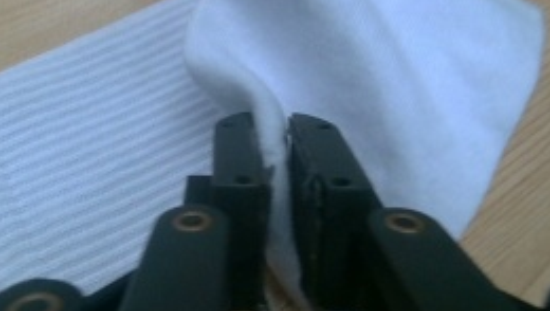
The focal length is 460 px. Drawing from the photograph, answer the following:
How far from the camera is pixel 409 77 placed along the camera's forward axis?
0.11 metres

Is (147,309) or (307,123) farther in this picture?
(307,123)

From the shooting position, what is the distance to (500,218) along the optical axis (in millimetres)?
121

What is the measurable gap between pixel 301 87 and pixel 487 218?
58mm

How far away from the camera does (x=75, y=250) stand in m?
0.11

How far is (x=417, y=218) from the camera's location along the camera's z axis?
77 mm

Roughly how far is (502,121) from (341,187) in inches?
2.41

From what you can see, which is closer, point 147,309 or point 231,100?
point 147,309

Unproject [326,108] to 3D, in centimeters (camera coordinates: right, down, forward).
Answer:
(1.2, -1.1, 10.9)

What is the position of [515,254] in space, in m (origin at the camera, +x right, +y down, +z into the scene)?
(0.060, 0.025, 0.118)

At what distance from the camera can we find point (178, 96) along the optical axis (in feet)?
0.41

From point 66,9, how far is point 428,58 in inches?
4.02

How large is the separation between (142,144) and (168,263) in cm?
6.0

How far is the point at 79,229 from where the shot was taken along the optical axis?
0.356 ft

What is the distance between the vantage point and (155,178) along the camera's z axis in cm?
11.5

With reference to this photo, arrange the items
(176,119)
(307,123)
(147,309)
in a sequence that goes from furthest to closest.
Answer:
1. (176,119)
2. (307,123)
3. (147,309)

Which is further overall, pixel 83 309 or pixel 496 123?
pixel 496 123

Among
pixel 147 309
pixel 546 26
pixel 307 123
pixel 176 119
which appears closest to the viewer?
pixel 147 309

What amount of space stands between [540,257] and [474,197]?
1.03 inches

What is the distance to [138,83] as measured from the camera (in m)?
0.12

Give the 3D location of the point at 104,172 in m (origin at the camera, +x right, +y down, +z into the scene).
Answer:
(-0.044, 0.004, 0.115)

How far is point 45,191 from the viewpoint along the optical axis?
0.11 meters

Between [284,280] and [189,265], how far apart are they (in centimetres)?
3.4
